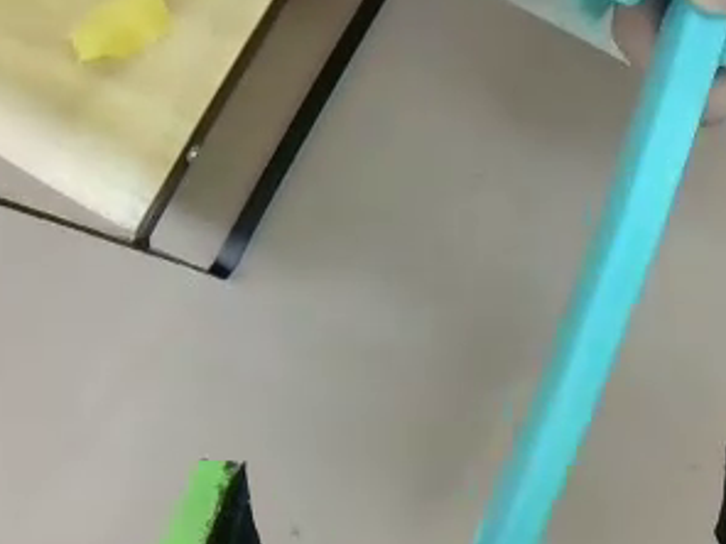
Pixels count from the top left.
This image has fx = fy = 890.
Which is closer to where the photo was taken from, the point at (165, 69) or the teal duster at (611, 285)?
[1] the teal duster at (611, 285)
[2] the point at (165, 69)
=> 1
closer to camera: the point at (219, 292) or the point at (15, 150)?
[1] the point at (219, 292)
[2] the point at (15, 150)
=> 2
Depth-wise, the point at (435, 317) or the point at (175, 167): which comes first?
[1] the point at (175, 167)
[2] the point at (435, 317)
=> 1
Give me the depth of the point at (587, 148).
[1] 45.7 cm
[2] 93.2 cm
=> 1
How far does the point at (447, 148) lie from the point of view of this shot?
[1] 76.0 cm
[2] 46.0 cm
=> 2
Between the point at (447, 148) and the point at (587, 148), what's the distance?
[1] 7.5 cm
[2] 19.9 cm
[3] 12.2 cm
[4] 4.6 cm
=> 1
